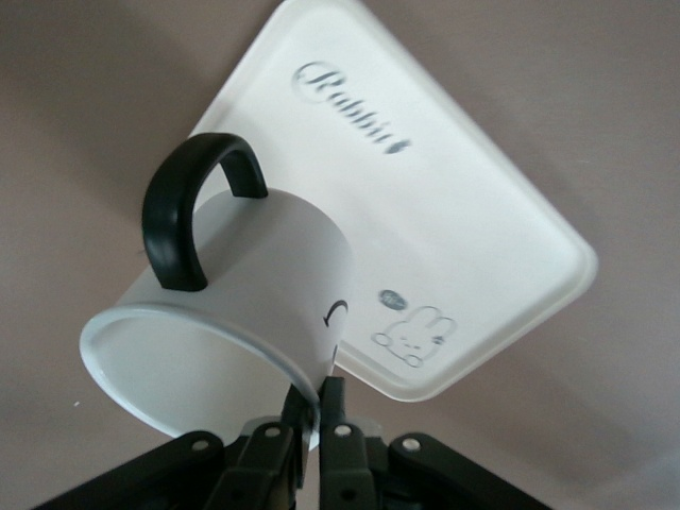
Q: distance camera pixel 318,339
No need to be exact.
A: About 14 cm from the camera.
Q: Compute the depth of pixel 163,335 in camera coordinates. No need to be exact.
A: It's 18 cm away.
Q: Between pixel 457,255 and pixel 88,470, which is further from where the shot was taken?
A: Pixel 88,470 is farther.
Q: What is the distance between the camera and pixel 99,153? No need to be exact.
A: 28 cm or so.
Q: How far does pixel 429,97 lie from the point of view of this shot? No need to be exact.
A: Pixel 429,97 sits about 26 cm away.
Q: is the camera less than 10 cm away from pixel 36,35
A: no
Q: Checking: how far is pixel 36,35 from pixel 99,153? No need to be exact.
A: approx 7 cm
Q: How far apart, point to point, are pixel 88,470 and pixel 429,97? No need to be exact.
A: approx 53 cm
